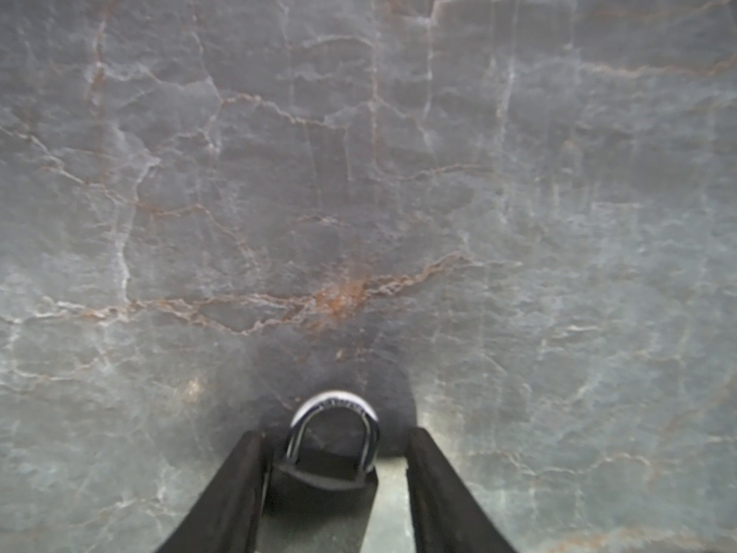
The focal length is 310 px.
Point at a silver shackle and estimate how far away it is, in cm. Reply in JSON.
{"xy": [334, 399], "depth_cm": 9.6}
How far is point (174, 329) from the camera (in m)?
0.093
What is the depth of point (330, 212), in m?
0.088
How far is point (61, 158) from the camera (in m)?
0.085
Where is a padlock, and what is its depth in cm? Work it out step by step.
Location: (321, 485)
Edge pixels: (273, 466), (376, 486)
Span in the image = sqrt((376 - 273)^2 + (486 - 466)^2) = 105 px
True span: about 3.1 cm
Depth = focal length * true span / span in the image = 310 * 3.1 / 105 = 9.2 cm
